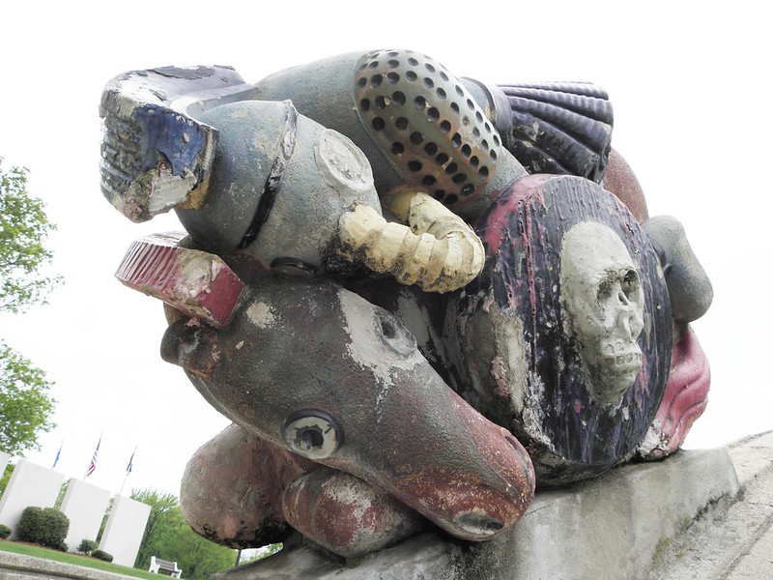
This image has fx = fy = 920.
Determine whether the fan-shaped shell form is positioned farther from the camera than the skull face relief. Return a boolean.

True

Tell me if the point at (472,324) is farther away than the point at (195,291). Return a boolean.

True

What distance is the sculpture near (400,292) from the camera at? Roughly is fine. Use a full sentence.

Relative to the camera, the sculpture near (400,292) sits at a depth of 3.2 metres.

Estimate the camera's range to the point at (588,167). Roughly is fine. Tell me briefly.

The depth of the point at (588,167) is 3.8 metres.

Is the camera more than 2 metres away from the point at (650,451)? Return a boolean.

True

